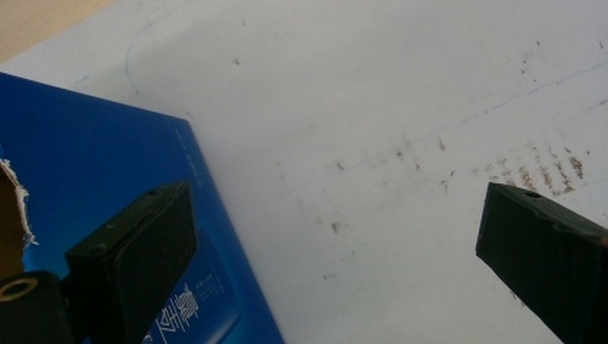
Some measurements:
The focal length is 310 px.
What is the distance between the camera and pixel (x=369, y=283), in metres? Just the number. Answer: 0.252
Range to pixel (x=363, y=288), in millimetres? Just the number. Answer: 253
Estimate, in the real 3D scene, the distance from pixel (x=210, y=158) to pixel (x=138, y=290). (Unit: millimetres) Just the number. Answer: 206
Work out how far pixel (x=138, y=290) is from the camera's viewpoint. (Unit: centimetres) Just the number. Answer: 6.6
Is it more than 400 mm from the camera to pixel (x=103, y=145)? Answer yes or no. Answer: no
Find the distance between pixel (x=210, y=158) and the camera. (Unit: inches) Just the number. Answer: 10.4
